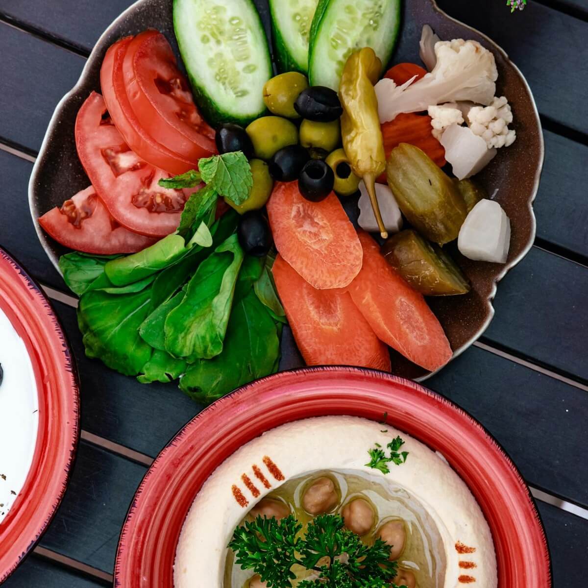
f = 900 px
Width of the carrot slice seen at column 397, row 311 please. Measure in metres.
0.026 m

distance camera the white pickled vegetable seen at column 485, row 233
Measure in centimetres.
39.4 cm

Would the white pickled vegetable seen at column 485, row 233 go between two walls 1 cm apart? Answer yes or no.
No

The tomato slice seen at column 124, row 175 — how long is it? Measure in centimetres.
6.8 cm

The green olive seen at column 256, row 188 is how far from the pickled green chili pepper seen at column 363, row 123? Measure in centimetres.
5.6 cm

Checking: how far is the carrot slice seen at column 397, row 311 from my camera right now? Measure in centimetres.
40.4 cm

